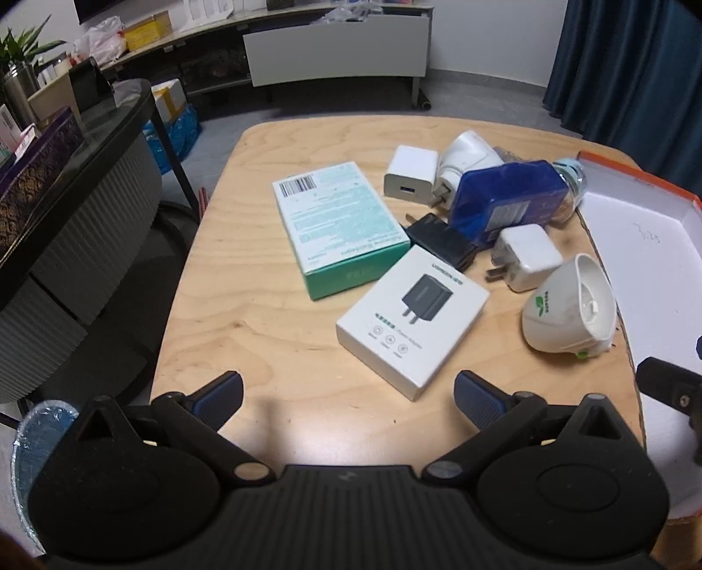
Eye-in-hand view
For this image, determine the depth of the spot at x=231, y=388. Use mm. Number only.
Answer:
124
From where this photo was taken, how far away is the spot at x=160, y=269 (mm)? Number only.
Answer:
754
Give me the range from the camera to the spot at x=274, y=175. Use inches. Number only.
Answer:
12.0
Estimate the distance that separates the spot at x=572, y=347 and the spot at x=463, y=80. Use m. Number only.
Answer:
1.700
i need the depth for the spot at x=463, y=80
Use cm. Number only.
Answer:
132.6
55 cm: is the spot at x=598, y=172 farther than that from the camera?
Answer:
Nope.
